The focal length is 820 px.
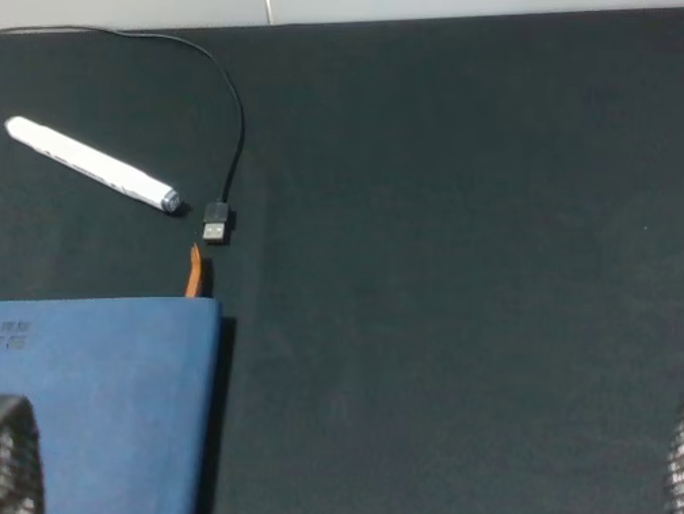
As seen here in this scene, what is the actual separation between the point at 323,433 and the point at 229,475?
1.97 inches

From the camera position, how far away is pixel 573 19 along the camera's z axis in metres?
0.635

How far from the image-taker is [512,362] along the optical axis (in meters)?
0.438

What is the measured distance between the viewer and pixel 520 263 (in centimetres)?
48.1

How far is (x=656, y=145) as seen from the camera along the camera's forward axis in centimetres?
53.8

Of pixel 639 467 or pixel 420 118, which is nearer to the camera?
pixel 639 467

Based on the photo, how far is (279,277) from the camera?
19.05 inches

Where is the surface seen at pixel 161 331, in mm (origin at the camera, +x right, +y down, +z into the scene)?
(-95, 39, 437)

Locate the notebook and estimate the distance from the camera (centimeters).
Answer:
(68, 414), 40.8 centimeters

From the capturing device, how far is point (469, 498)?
0.392 meters

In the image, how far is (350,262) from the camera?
0.489m

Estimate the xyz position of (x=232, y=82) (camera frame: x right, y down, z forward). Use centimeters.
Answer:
(-8.2, -13.0, 61.1)

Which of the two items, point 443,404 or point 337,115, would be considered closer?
point 443,404

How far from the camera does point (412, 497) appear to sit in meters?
0.393

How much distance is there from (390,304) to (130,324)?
0.470 ft

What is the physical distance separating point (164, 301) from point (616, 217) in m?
0.271

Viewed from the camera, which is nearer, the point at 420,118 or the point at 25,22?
the point at 420,118

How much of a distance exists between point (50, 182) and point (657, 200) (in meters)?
0.388
